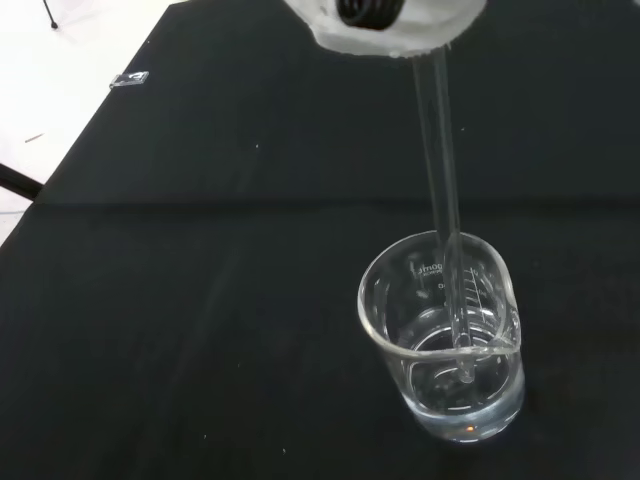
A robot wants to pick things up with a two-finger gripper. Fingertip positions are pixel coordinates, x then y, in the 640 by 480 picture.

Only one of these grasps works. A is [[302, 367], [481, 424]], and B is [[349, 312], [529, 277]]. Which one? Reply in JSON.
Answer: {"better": "B", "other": "slips"}

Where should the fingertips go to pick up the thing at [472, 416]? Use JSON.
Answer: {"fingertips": [[350, 346], [535, 297]]}

